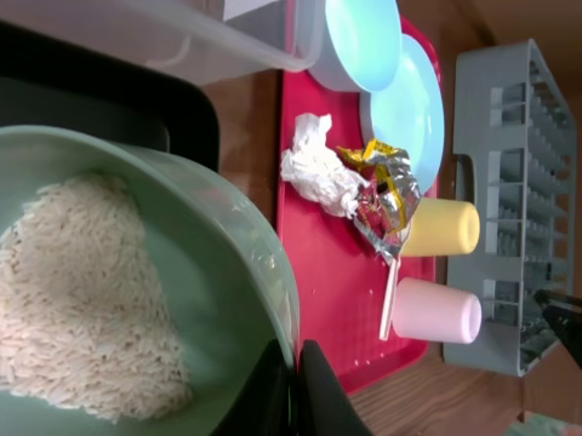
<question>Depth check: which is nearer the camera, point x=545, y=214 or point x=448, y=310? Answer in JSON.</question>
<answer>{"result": "point x=448, y=310"}</answer>
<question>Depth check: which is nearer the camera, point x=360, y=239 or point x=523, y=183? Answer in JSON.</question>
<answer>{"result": "point x=360, y=239"}</answer>
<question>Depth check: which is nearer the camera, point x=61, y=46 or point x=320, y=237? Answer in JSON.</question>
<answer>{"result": "point x=61, y=46"}</answer>
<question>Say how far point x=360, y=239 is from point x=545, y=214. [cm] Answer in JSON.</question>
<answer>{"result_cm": 46.7}</answer>
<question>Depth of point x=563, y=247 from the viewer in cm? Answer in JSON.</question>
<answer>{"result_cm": 85.3}</answer>
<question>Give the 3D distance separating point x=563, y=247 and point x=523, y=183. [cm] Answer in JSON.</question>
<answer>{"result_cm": 44.0}</answer>
